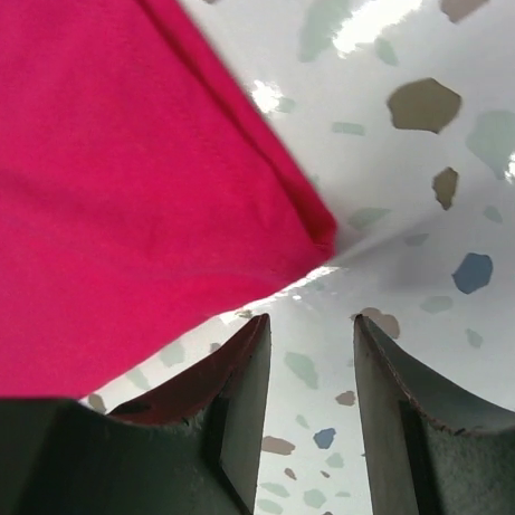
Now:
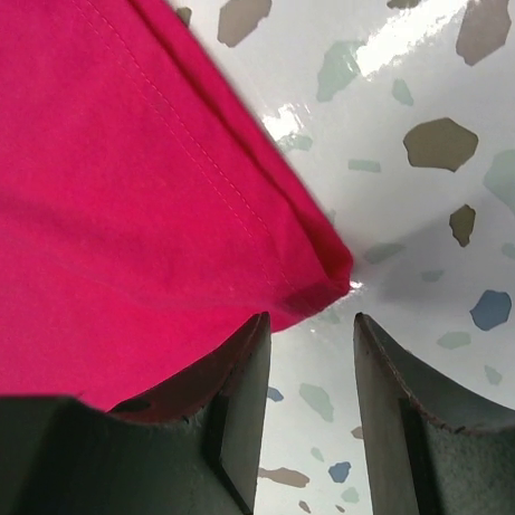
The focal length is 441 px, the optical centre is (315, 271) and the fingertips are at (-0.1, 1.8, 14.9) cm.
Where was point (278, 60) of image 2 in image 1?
[259, 18]
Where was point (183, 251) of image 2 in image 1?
[164, 219]
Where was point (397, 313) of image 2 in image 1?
[381, 278]
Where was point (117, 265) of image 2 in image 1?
[97, 233]
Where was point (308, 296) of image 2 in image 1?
[291, 262]
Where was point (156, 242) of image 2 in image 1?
[137, 210]
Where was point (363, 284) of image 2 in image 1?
[347, 249]
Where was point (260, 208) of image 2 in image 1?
[243, 173]
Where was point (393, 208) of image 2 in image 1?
[377, 171]
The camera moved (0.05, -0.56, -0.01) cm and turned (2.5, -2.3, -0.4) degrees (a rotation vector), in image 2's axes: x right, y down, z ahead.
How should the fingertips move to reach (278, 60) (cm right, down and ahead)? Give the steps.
In image 1: (259, 18)
Lens distortion: small, but there's too little parallax to triangulate reliably
Depth: about 13.8 cm
Right of the camera = (x - centre x) * depth / focal length = (278 - 315) * 13.8 / 441 = -1.2 cm
Down from the camera = (y - centre y) * depth / focal length = (60 - 271) * 13.8 / 441 = -6.6 cm
From the fingertips = (right, down, depth) - fingertips = (-1.2, -6.6, 13.8) - (-0.1, 1.8, 14.9) = (-1.1, -8.4, -1.1) cm
Would the fingertips close on that exact spot? no
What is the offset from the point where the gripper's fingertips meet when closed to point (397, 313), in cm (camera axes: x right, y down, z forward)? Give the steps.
In image 1: (381, 278)
Lens distortion: small
With the camera's turn undone = (381, 278) rotated by (-2.5, 2.3, 0.4) degrees = (399, 298)
Shift in y = 298 - 313 = -15 px
Pixels from centre = 298 - 271 = 27 px
Depth = (focal length * move down - pixels from centre * move ahead) / shift = (441 * (-0.56) - 27 * (-0.01)) / (-15) = (-246.96 - (-0.27)) / (-15) = -246.69 / (-15) = 16.4 cm
Right of the camera = (x - centre x) * depth / focal length = (397 - 315) * 16.4 / 441 = 3.0 cm
Down from the camera = (y - centre y) * depth / focal length = (313 - 271) * 16.4 / 441 = 1.6 cm
From the fingertips = (right, down, depth) - fingertips = (3.0, 1.6, 16.4) - (-0.1, 1.8, 14.9) = (3.1, -0.2, 1.5) cm
Would the fingertips close on that exact spot? maybe
